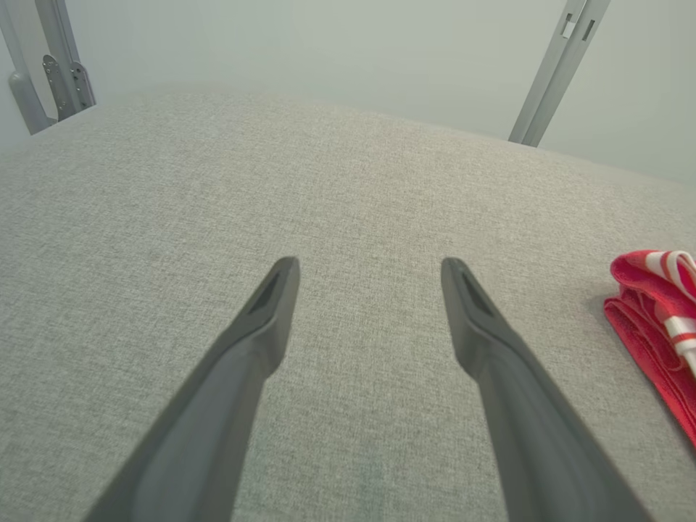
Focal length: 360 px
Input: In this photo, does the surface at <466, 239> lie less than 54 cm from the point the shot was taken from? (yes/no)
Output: yes
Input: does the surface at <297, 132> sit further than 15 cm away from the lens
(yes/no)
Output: yes
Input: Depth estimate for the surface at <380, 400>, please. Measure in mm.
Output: Approximately 173 mm.
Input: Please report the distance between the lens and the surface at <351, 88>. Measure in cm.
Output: About 72.9 cm from the camera.
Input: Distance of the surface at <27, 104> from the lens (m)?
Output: Its depth is about 0.688 m.
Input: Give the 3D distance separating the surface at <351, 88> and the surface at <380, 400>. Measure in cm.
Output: About 70.5 cm.
